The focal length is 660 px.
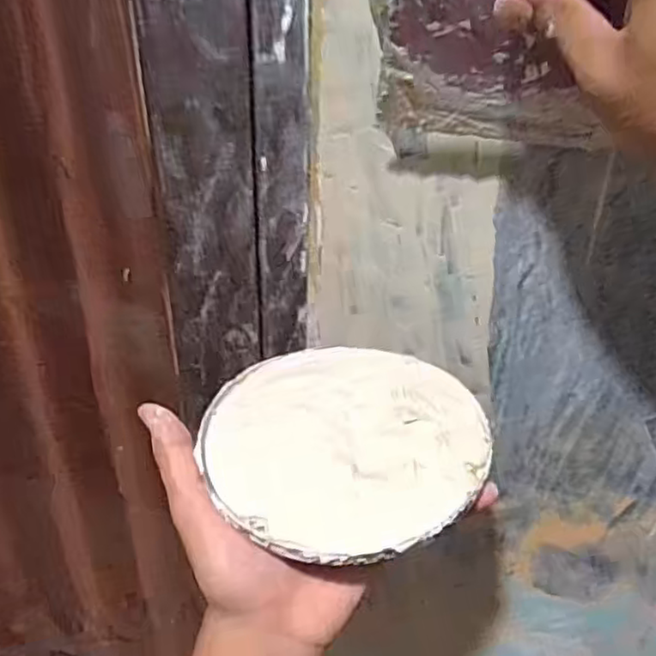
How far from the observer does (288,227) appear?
1.463 ft

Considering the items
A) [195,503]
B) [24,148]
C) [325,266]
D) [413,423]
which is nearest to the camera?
[195,503]

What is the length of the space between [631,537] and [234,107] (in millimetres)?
419

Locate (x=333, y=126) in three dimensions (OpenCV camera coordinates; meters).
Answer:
(0.005, -0.118, 0.401)

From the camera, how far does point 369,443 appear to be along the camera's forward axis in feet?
1.154

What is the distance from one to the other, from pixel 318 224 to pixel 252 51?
0.106 m

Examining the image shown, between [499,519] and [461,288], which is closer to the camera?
[461,288]

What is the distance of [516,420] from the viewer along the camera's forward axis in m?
0.460

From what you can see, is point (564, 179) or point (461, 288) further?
point (461, 288)

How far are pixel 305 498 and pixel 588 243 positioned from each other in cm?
22.3

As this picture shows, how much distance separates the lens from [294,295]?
18.52 inches

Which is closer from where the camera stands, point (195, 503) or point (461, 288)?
point (195, 503)

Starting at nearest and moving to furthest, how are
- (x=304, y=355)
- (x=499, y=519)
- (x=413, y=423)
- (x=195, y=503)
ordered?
1. (x=195, y=503)
2. (x=413, y=423)
3. (x=304, y=355)
4. (x=499, y=519)

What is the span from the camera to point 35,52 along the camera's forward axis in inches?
28.76

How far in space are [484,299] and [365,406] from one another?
0.374ft

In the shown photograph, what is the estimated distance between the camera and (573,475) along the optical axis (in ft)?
1.541

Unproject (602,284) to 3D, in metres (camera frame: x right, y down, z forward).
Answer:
(0.169, -0.027, 0.393)

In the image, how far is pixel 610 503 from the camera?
1.545 ft

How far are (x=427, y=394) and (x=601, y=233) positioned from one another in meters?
0.141

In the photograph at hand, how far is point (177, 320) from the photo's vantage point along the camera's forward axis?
0.525 meters

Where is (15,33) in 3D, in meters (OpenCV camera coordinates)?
(-0.305, -0.289, 0.716)

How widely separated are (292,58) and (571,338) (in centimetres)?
24.0

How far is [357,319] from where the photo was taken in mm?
460
